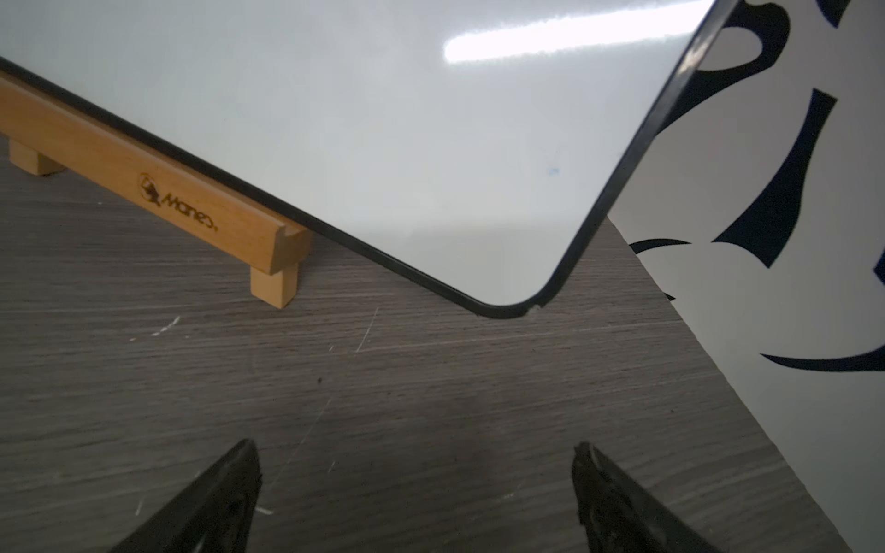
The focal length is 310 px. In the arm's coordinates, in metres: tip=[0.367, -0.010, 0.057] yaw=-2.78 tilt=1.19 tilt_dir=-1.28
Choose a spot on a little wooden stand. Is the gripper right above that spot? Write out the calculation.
Little wooden stand: at (143, 182)
Going straight down, the gripper lands at: (408, 486)
Offset right in the picture ≈ -0.125 m
Offset up in the picture ≈ 0.086 m
Picture right, in the arm's axes = (cos(yaw), sin(yaw)) = (cos(-2.78), sin(-2.78)) = (-0.935, -0.354)
Picture up, in the arm's axes = (-sin(yaw), cos(yaw)) = (0.354, -0.935)
Move = offset right * picture right + offset up * picture up = -0.125 * (-0.935, -0.354) + 0.086 * (0.354, -0.935) = (0.147, -0.036) m
New position = tip + move = (0.367, -0.010) + (0.147, -0.036) = (0.514, -0.046) m
Length of the move = sqrt(0.147^2 + (-0.036)^2) = 0.151 m
Lined up (within 0.02 m)? 0.151 >= 0.02, so no
